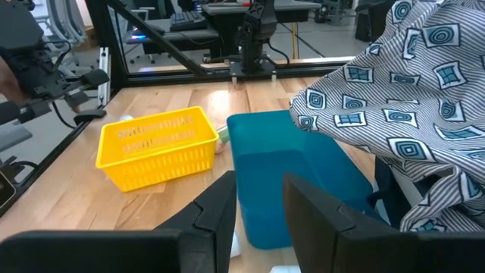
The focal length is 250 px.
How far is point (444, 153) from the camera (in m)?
0.114
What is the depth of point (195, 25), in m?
1.025
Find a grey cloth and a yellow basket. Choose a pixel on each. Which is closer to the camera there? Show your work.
Grey cloth: at (398, 105), depth ~ 15.8 cm
Yellow basket: at (157, 162), depth ~ 31.2 cm
Depths: 15.8 < 31.2
Closer to the camera: grey cloth
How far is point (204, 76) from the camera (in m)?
0.674
